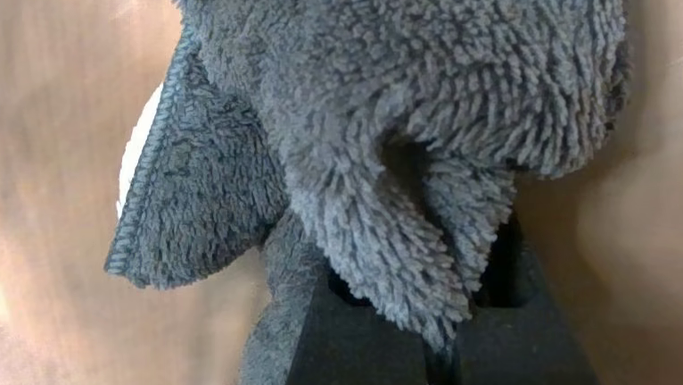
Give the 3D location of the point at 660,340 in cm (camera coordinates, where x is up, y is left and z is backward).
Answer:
(-3.1, -6.8, -12.2)

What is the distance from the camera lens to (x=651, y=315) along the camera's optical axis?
0.12 metres

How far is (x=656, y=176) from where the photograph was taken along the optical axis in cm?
10.8

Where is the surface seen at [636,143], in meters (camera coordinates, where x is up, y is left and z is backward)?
(0.009, -0.057, -0.108)

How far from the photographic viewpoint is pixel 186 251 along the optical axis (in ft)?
0.42

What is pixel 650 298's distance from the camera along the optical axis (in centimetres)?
11.9

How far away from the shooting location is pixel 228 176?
124 mm

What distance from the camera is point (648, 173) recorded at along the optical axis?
109mm

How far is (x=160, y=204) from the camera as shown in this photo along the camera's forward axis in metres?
0.12

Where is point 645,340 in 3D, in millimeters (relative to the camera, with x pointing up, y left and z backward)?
(-32, -66, -124)

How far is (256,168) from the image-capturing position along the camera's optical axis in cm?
12.3

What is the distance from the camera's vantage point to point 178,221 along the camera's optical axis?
126 millimetres
